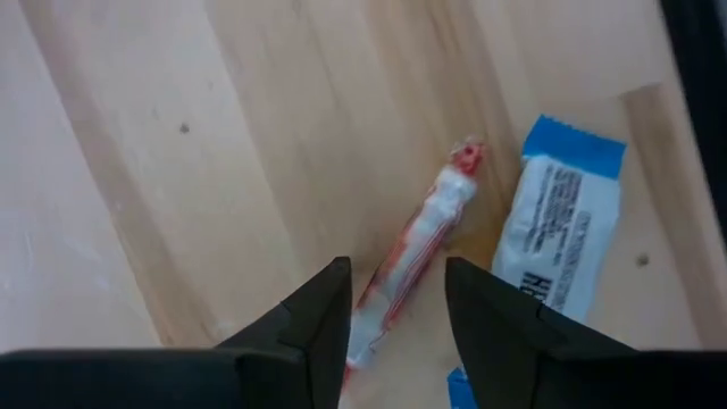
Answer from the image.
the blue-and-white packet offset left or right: Right: 4.7 cm
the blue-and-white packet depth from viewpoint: 10.8 cm
